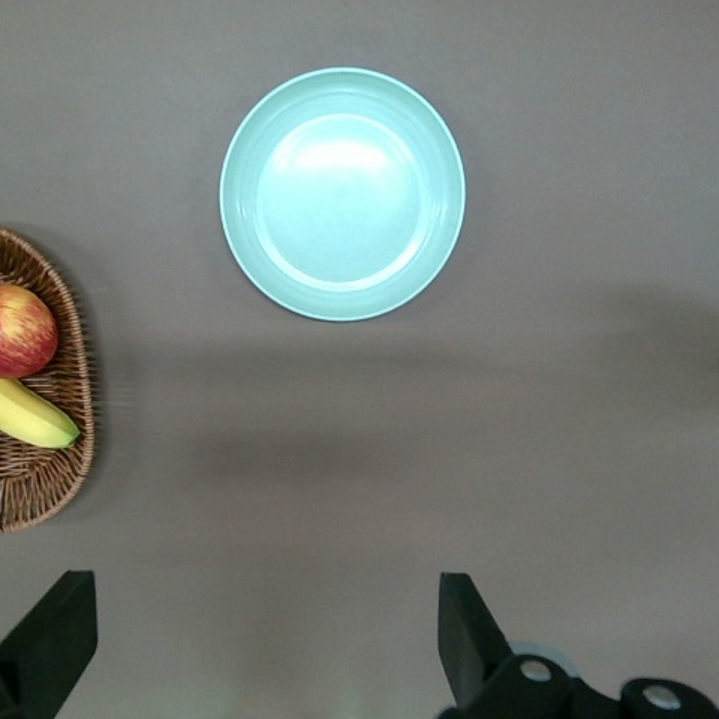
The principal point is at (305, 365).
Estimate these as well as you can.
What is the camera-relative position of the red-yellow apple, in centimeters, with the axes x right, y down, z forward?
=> (-23.0, -2.7, 44.0)
